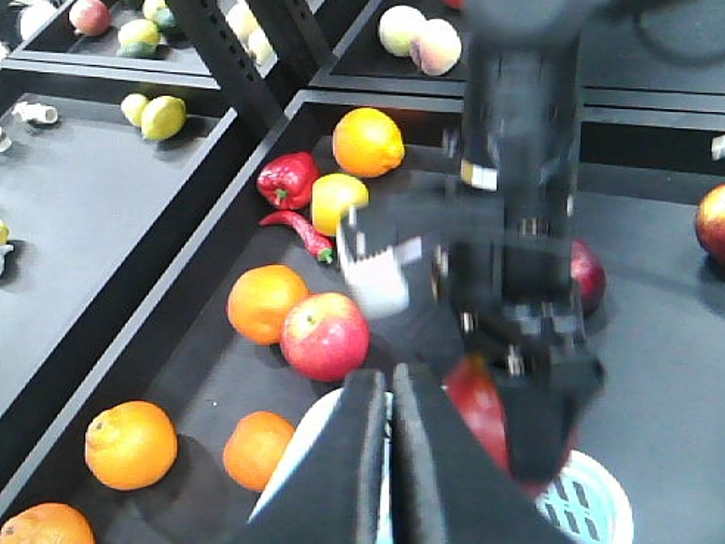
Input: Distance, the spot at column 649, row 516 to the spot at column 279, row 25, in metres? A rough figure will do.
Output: 0.75 metres
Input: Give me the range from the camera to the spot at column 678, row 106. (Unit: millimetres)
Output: 787 millimetres
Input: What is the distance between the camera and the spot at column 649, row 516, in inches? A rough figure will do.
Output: 24 inches
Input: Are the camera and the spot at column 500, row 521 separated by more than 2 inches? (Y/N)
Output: Y
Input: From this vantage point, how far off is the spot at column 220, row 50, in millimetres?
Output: 930 millimetres
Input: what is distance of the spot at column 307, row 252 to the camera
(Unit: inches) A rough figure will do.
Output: 37 inches
